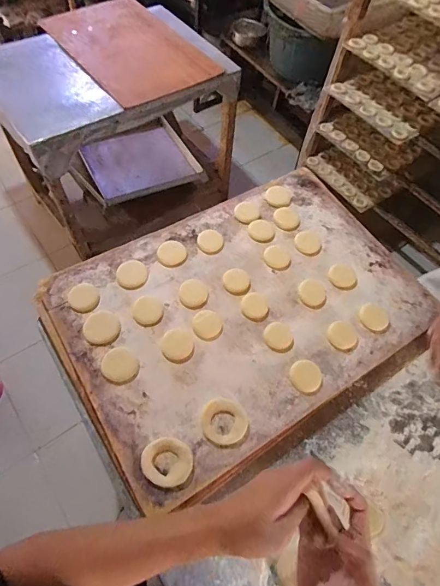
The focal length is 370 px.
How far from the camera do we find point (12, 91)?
126.5 centimetres

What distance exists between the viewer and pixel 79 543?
0.371 m

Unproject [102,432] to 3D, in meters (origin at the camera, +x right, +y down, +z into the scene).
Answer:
(-0.175, 0.208, 0.556)

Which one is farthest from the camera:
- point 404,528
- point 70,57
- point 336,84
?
point 336,84

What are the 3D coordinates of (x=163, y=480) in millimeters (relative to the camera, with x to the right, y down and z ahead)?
(-78, 258, 512)

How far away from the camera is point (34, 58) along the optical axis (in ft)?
4.543

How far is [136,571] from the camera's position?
14.68 inches

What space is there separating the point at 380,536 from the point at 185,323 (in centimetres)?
41.9

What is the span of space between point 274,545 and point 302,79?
196.5 centimetres

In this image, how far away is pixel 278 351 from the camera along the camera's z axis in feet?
2.049

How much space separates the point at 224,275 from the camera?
2.252ft

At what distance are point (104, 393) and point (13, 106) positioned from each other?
113.4 centimetres

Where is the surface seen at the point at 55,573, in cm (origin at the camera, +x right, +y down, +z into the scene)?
(-15.5, 26.6, 35.3)

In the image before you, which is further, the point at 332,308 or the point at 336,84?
the point at 336,84

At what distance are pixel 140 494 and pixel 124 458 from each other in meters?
0.053

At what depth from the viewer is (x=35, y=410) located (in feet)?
4.924

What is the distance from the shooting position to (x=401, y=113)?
1.549m

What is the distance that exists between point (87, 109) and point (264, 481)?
133.2 cm

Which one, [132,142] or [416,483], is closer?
[416,483]

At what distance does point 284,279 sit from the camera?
27.33 inches

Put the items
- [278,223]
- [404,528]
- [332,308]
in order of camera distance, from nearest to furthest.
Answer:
[404,528] → [332,308] → [278,223]

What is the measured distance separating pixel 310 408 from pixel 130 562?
0.328 meters
